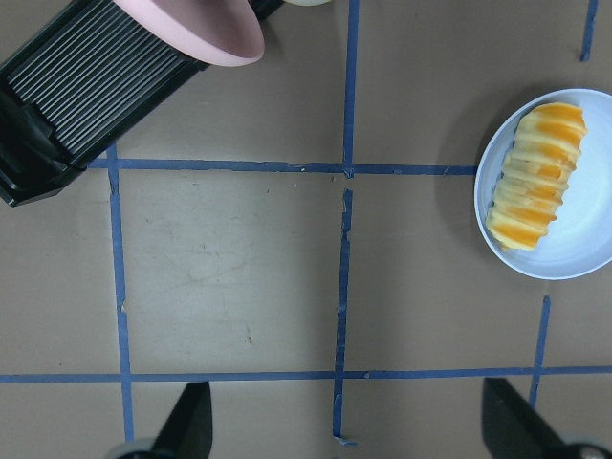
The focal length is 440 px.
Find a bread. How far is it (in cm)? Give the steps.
Pixel: (538, 167)
Endpoints: (507, 249), (563, 103)
Size in pixels = sqrt((563 - 507)^2 + (249 - 103)^2) = 156 px
Real size ≈ 15.3 cm
Depth = focal length * real size / size in pixels = 440 * 15.3 / 156 = 43.2 cm
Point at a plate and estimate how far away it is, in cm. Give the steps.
Pixel: (577, 244)
Endpoints: (543, 96), (543, 278)
Size in pixels = 278 - 96 = 182 px
Real size ≈ 19.4 cm
Depth = focal length * real size / size in pixels = 440 * 19.4 / 182 = 46.9 cm
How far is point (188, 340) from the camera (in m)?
0.498
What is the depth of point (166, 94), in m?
0.432
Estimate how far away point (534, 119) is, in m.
0.439
